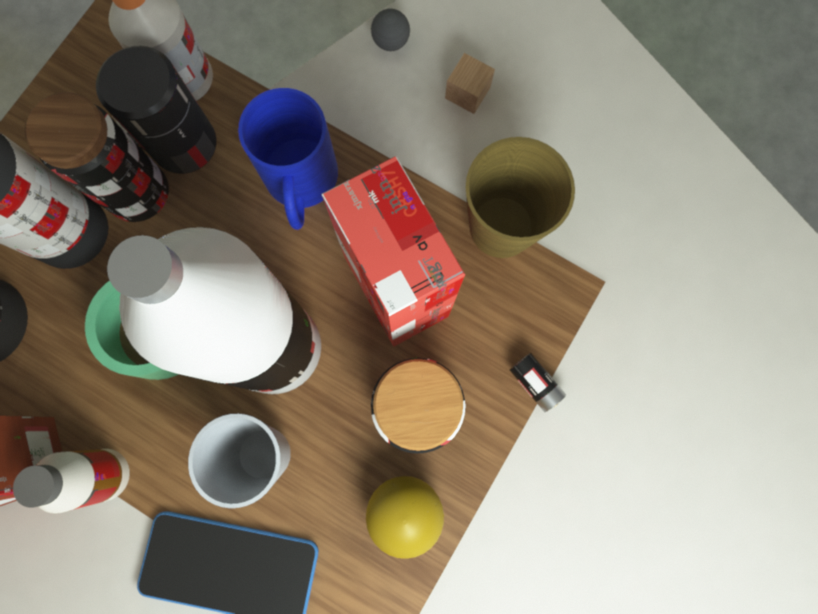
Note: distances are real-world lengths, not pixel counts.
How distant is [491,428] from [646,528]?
0.165 m

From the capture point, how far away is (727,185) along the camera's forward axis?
0.637 m

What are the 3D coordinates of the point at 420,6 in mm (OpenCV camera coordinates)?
(12, -316, 671)

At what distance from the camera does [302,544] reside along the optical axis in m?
0.563

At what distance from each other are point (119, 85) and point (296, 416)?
320 mm

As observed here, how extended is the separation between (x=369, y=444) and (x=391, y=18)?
0.411 m

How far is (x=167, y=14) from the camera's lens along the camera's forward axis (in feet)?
1.795

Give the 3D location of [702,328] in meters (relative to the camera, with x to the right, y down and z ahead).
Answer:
(0.281, 0.020, 0.610)

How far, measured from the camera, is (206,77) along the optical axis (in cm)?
63.7

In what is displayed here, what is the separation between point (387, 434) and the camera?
1.612 feet

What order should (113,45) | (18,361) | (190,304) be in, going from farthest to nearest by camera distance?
(113,45), (18,361), (190,304)

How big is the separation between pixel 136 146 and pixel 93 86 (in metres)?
0.154

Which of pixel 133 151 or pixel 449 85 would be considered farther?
pixel 449 85

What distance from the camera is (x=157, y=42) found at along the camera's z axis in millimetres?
551

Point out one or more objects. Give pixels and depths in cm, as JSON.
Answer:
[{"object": "mug", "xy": [287, 141], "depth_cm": 63.7}, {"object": "cup", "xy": [237, 460], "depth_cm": 57.4}]

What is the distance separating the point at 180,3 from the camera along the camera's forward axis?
5.176 ft

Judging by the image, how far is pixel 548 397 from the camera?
570 millimetres

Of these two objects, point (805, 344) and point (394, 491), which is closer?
point (394, 491)
